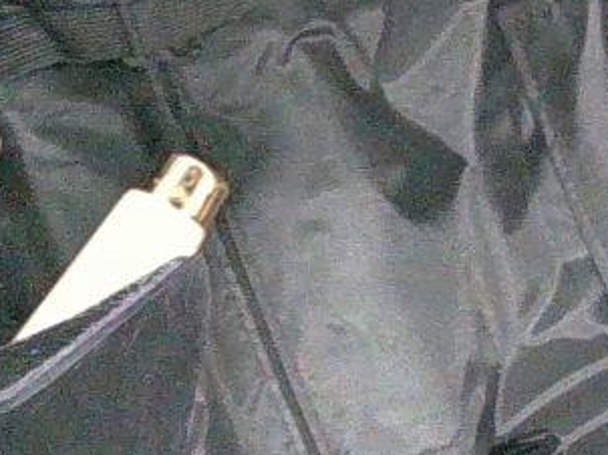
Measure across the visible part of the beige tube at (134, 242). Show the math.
True span: about 9.2 cm
Endpoints: (16, 335), (218, 178)
Apparent span = sqrt((218 - 16)^2 + (335 - 178)^2) = 256 px
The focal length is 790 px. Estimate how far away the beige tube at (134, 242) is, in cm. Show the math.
Distance = focal length * true span / apparent span = 790 * 9.2 / 256 = 28.4 cm
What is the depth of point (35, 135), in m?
0.308
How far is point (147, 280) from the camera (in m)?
0.127
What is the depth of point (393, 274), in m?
0.402
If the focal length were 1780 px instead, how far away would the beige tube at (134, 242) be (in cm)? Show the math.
Distance = focal length * true span / apparent span = 1780 * 9.2 / 256 = 64.0 cm
